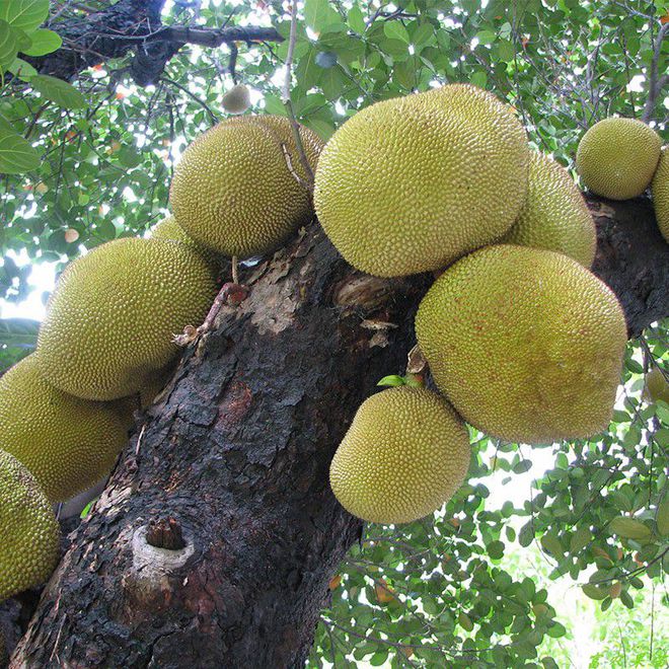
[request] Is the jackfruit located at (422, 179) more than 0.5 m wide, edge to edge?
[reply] no
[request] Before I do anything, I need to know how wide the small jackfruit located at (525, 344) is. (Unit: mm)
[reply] Best guess: 290 mm.
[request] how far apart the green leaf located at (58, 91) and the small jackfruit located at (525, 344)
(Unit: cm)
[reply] About 105.9 cm.
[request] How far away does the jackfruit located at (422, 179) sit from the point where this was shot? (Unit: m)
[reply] That's 1.532 m.
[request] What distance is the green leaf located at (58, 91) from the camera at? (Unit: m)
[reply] Roughly 1.972 m.
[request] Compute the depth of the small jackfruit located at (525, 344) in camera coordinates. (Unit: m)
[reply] Close to 1.514 m.
